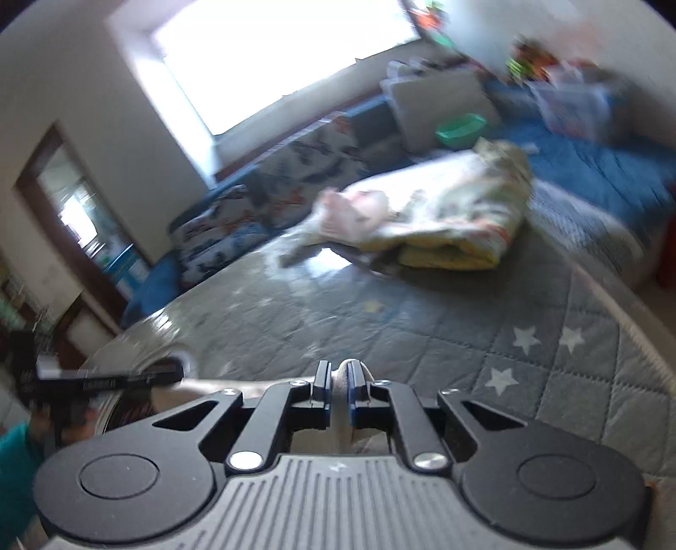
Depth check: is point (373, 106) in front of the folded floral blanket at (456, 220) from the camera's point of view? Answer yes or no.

No

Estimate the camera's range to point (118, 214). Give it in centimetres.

Its depth is about 194.5 centimetres.

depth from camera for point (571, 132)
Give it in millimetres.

Depth: 925 millimetres.

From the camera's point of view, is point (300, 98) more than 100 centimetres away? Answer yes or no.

Yes

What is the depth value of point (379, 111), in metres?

Around 1.668 metres.

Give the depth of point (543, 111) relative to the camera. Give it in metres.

About 1.021 metres from the camera.

